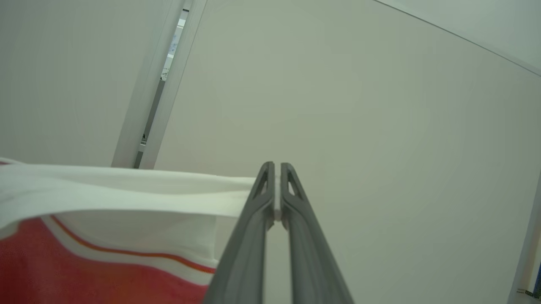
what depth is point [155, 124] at Close to 39.6 cm.
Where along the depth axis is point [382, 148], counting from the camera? Point [382, 148] sits about 47.3 cm away.
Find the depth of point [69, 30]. I'd estimate 38.1 cm.
